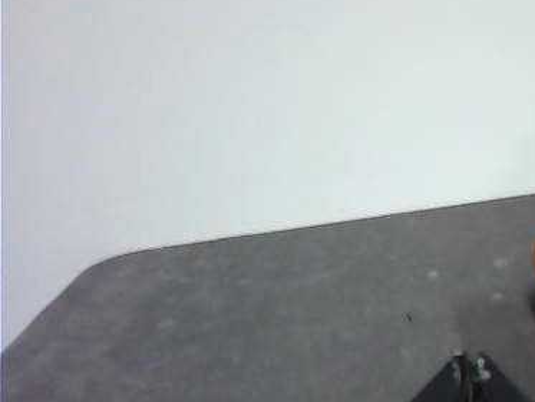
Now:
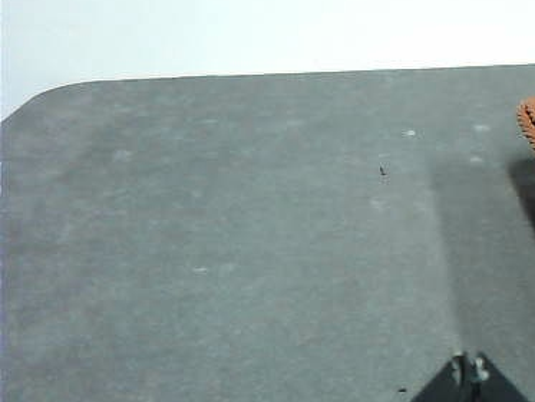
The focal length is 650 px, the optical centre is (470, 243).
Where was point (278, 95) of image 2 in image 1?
[308, 248]
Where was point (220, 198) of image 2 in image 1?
[258, 361]
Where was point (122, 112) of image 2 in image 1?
[165, 280]
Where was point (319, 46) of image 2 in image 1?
[343, 198]
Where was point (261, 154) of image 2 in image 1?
[295, 310]
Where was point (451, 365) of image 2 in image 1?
on the gripper
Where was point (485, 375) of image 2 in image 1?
on the gripper
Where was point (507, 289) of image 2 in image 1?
out of view
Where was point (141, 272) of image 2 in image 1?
out of view
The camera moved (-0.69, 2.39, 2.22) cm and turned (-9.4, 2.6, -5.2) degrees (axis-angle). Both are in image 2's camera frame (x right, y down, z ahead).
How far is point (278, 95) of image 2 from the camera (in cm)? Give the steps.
In image 1: (308, 248)
Lens distortion: small
Without the rotation = (308, 248) rotated by (9.4, -2.6, 5.2) degrees = (279, 123)
Disparity in y = 123 - 95 = 28 px
Pixels from centre = 123 - 243 = -120 px
Depth = (focal length * move down - pixels from centre * move ahead) / disparity = (650 * 2.39 - (-120) * 2.22) / 28 = (1553.5 - (-266.4)) / 28 = 1819.9 / 28 = 65.0 cm
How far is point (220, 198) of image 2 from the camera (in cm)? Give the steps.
In image 1: (258, 361)
Lens distortion: small
Without the rotation = (258, 361) rotated by (9.4, -2.6, 5.2) degrees = (223, 233)
Disparity in y = 233 - 198 = 35 px
Pixels from centre = 233 - 243 = -10 px
Depth = (focal length * move down - pixels from centre * move ahead) / disparity = (650 * 2.39 - (-10) * 2.22) / 35 = (1553.5 - (-22.2)) / 35 = 1575.7 / 35 = 45.0 cm
